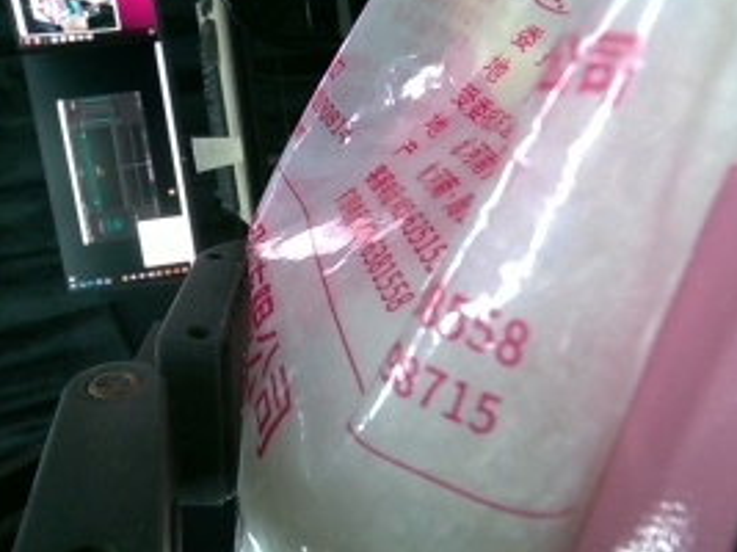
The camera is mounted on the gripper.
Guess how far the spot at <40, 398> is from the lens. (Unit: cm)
215.3 centimetres
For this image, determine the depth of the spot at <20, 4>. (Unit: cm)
174.5 centimetres
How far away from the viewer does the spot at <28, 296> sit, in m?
2.113 metres
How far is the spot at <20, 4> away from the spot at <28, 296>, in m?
0.997 metres
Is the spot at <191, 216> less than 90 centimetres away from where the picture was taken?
nope
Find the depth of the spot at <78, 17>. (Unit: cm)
177.3 centimetres
